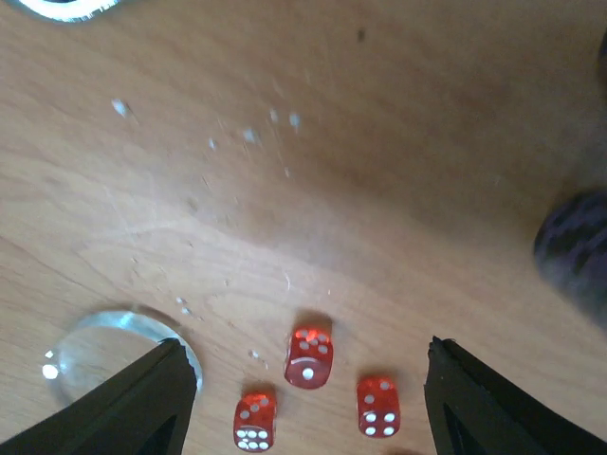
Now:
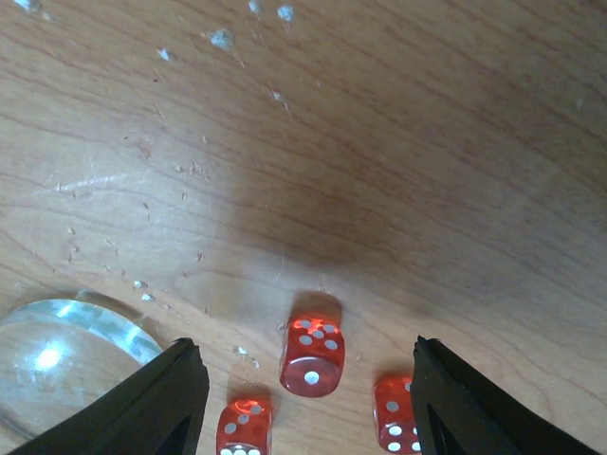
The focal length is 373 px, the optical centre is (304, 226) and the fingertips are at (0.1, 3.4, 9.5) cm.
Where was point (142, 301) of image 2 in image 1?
[181, 314]
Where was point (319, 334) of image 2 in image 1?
[314, 341]
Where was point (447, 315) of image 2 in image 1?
[410, 329]
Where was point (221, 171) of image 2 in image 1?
[246, 221]
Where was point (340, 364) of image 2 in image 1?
[329, 364]
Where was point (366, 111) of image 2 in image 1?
[349, 184]
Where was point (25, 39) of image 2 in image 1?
[117, 132]
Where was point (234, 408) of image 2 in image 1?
[247, 399]
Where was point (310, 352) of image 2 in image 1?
[307, 355]
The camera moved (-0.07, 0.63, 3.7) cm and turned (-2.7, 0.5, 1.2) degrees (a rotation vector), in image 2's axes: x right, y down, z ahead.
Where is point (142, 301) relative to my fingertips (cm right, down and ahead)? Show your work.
Same point in image 1: (181, 314)
Lens distortion: small
Without the rotation = (181, 314) rotated by (2.7, -0.5, -1.2) degrees = (180, 298)
Parallax in x = 180 - 142 = 38 px
Pixels from centre = 180 - 304 = -124 px
Depth = (focal length · move right - pixels from centre · move ahead) / parallax = (373 · (-0.07) - (-124) · 3.7) / 38 = (-26.11 - (-458.8)) / 38 = 432.69 / 38 = 11.4 cm
Right of the camera = (x - centre x) · depth / focal length = (142 - 304) · 11.4 / 373 = -5.0 cm
Down from the camera = (y - centre y) · depth / focal length = (301 - 226) · 11.4 / 373 = 2.3 cm
Offset = (right, down, depth) - fingertips = (-5.0, 2.3, 11.4) - (0.1, 3.4, 9.5) = (-5.1, -1.1, 1.9) cm
Would closing now pinch that exact spot? no
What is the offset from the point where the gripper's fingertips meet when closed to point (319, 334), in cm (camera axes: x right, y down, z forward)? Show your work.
Same point in image 1: (314, 341)
Lens distortion: small
Without the rotation = (314, 341) rotated by (2.7, -0.5, -1.2) degrees = (313, 322)
Parallax in y = 322 - 334 = -12 px
Pixels from centre = 322 - 226 = 96 px
Depth = (focal length · move down - pixels from centre · move ahead) / parallax = (373 · 0.63 - 96 · 3.7) / (-12) = (234.99 - 355.2) / (-12) = -120.21 / (-12) = 10.0 cm
Right of the camera = (x - centre x) · depth / focal length = (319 - 304) · 10.0 / 373 = 0.4 cm
Down from the camera = (y - centre y) · depth / focal length = (334 - 226) · 10.0 / 373 = 2.9 cm
Offset = (right, down, depth) - fingertips = (0.4, 2.9, 10.0) - (0.1, 3.4, 9.5) = (0.3, -0.5, 0.5) cm
Would closing now pinch that exact spot? maybe
